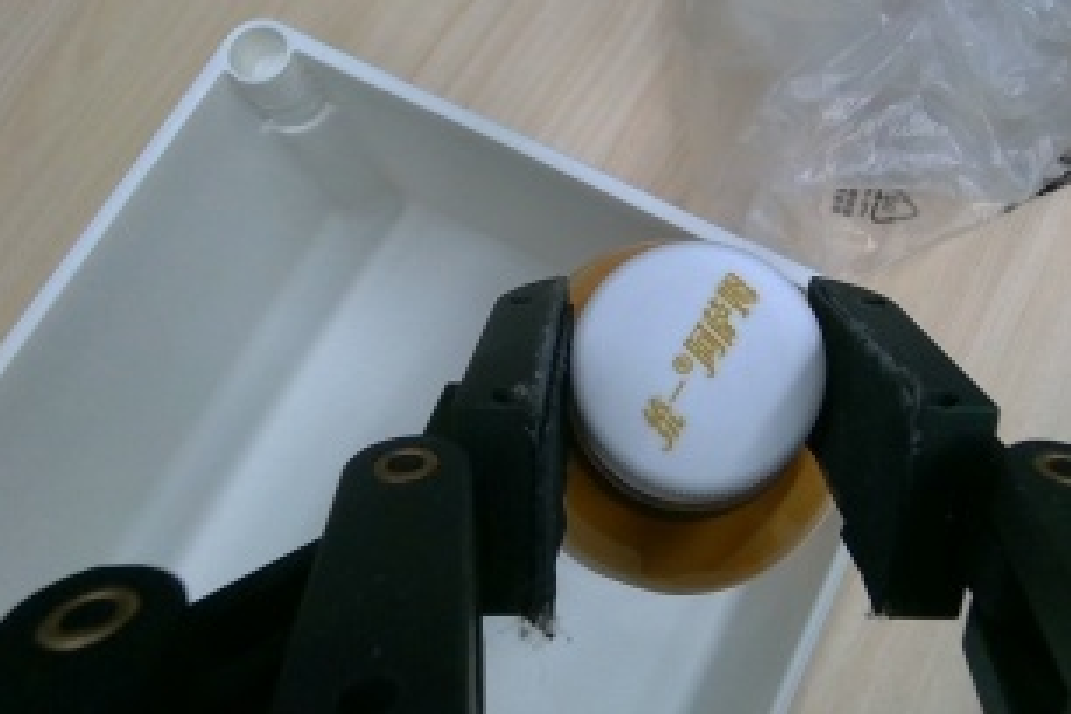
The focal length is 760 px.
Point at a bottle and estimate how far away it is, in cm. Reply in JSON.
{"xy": [698, 495], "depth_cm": 8.7}
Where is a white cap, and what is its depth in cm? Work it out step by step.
Location: (698, 344)
Endpoints: (698, 243), (698, 505)
Apparent size = 505 - 243 = 262 px
True size ~ 3.2 cm
Distance = focal length * true size / apparent size = 760 * 3.2 / 262 = 9.3 cm
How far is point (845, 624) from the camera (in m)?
0.233
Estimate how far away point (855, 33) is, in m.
0.210
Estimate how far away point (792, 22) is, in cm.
21.4
